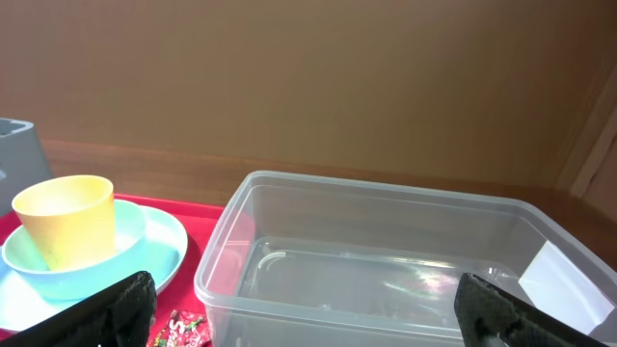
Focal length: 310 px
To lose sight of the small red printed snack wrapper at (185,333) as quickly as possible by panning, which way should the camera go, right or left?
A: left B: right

B

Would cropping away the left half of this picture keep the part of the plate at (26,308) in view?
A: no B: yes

A

